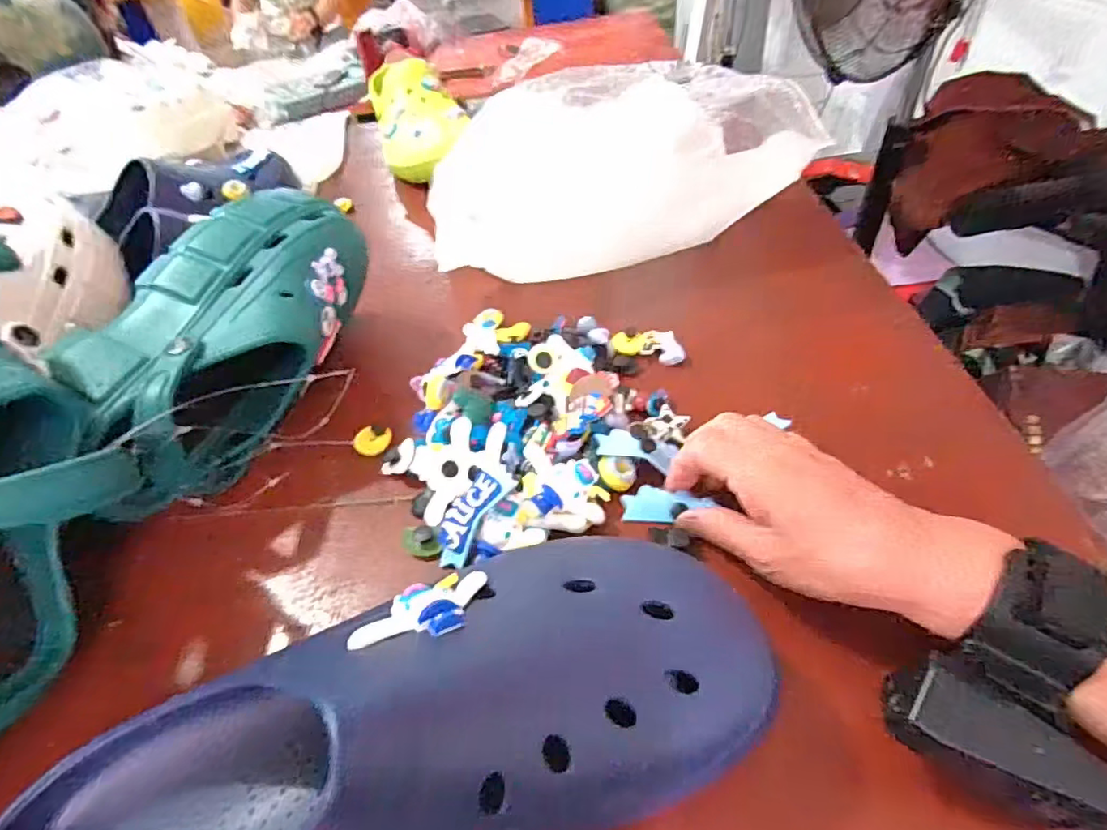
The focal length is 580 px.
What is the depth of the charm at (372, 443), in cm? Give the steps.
Endpoints: (351, 441), (392, 441)
Actual span ~ 2.8 cm
Apparent span = 392 - 351 = 41 px
Depth = focal length * actual span / apparent span = 580 * 2.8 / 41 = 39.6 cm
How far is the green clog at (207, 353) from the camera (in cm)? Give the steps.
Endpoints: (99, 514), (366, 278)
Actual span ~ 24.1 cm
Apparent span = sqrt((366 - 99)**2 + (514 - 278)**2) = 356 px
Depth = focal length * actual span / apparent span = 580 * 24.1 / 356 = 39.3 cm
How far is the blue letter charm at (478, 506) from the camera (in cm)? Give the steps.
Endpoints: (501, 466), (440, 566)
Actual span ~ 6.5 cm
Apparent span = sqrt((501 - 440)**2 + (566 - 466)**2) = 117 px
Depth = focal length * actual span / apparent span = 580 * 6.5 / 117 = 32.2 cm
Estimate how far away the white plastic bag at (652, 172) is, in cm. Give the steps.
Endpoints: (425, 202), (826, 131)
Actual span ~ 35.9 cm
Apparent span = sqrt((826 - 425)**2 + (202 - 131)**2) = 407 px
Depth = focal length * actual span / apparent span = 580 * 35.9 / 407 = 51.2 cm
